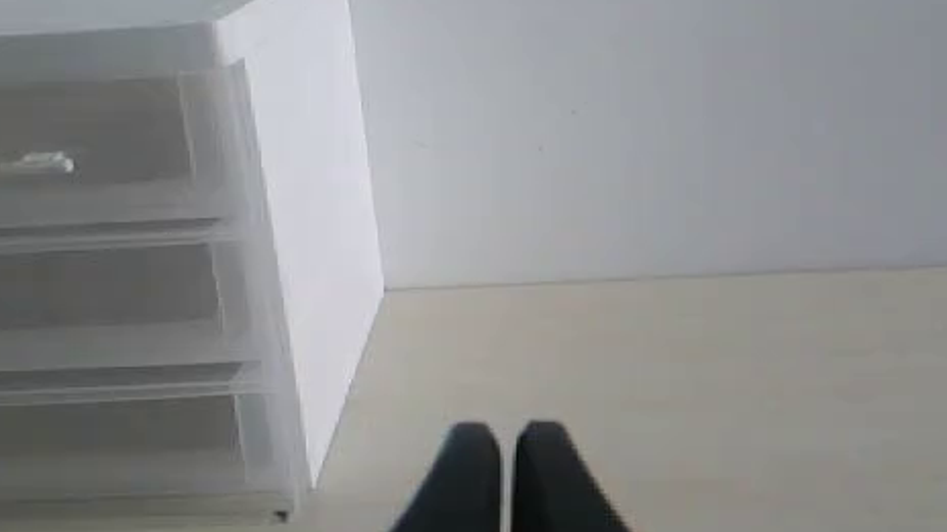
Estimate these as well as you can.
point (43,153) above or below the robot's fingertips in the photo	above
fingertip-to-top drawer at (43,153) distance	37.5 cm
